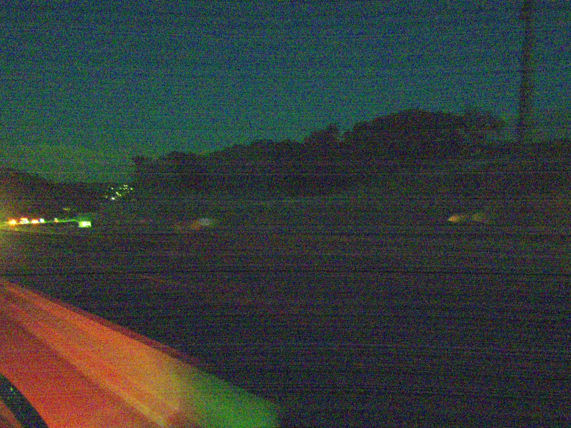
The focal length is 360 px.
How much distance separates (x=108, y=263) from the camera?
12.7 metres

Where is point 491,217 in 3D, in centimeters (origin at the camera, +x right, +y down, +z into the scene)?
(3443, 58, 5917)

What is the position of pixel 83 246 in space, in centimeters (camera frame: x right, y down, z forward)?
(-1180, 188, 2098)

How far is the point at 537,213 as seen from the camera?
5781cm

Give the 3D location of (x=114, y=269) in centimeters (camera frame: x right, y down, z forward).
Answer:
(-523, 165, 1096)

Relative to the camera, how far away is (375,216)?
247 ft

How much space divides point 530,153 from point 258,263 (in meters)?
79.1

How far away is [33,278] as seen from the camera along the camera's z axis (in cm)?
919

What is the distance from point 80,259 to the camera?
13660 mm

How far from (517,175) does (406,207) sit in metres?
21.1

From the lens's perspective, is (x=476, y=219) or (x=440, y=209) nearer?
(x=476, y=219)

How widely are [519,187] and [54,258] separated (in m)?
73.2

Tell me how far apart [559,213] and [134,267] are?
6274cm

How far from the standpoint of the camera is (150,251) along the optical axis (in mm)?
16729

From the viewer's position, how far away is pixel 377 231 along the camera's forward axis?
229 ft

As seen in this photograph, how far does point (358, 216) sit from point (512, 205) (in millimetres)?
28609

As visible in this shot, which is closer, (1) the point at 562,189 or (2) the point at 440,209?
(1) the point at 562,189

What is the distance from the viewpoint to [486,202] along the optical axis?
215 ft

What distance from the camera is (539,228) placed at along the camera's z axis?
52.8 metres

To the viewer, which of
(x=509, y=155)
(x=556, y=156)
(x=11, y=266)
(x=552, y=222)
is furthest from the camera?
(x=509, y=155)

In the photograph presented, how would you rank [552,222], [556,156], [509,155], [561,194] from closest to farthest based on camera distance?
[552,222] → [561,194] → [556,156] → [509,155]

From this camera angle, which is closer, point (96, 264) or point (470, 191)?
point (96, 264)

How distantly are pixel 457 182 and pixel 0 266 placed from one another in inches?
3094
